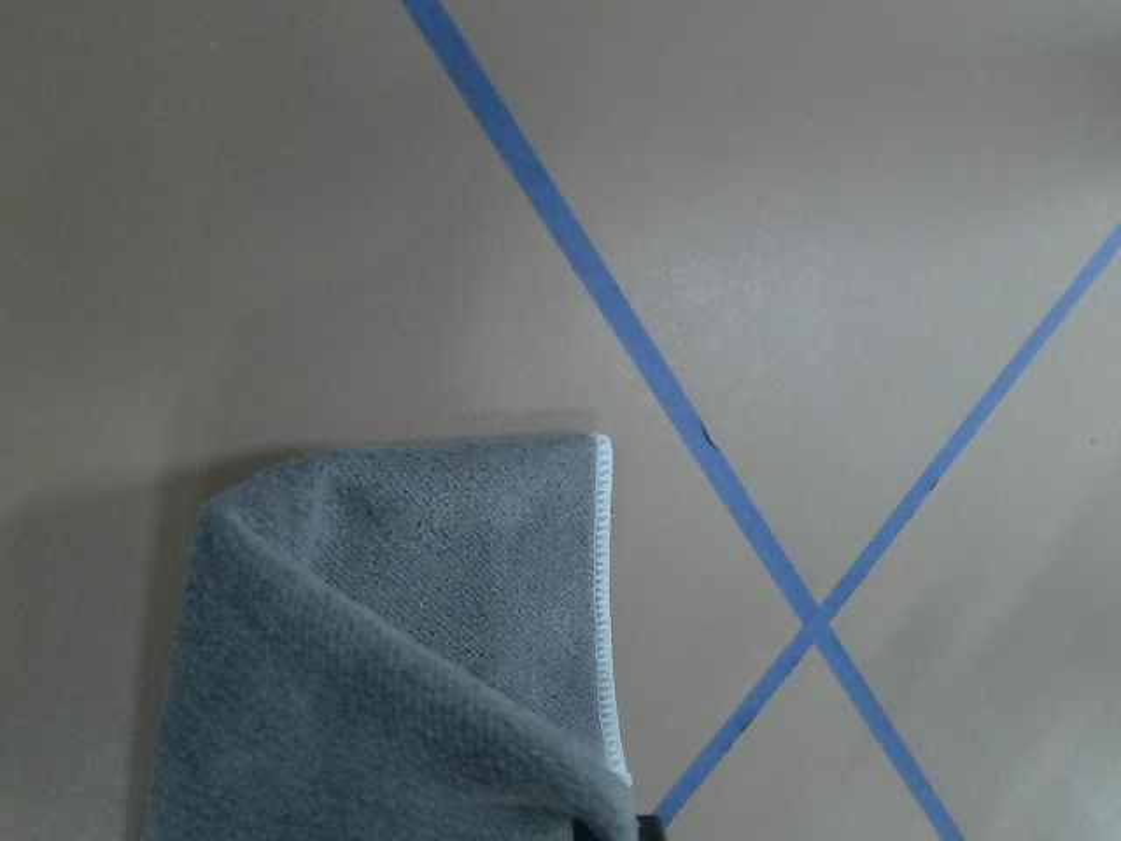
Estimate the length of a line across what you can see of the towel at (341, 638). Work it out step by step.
True span ≈ 13.0 cm
Endpoints: (177, 638), (610, 638)
Span in the image = 610 - 177 = 433 px
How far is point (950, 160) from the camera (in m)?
0.337
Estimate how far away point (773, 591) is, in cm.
31.2
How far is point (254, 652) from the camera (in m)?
0.194
